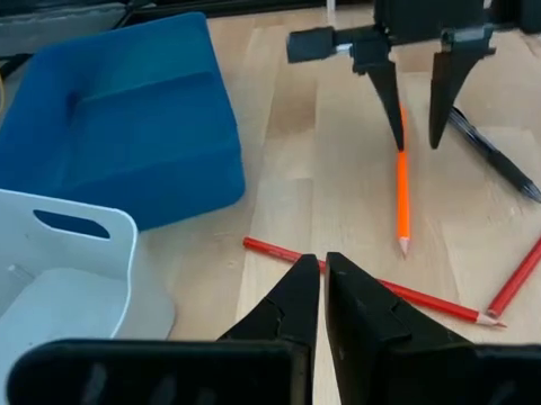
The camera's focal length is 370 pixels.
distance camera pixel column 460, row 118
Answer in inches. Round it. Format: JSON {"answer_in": 13}
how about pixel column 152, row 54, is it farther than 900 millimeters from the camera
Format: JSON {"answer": false}
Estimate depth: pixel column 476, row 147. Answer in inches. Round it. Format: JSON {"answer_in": 12}
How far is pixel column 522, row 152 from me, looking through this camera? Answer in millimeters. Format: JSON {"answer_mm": 290}
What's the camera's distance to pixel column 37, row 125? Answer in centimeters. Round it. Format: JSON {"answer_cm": 35}
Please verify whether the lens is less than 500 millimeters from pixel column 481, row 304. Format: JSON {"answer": true}
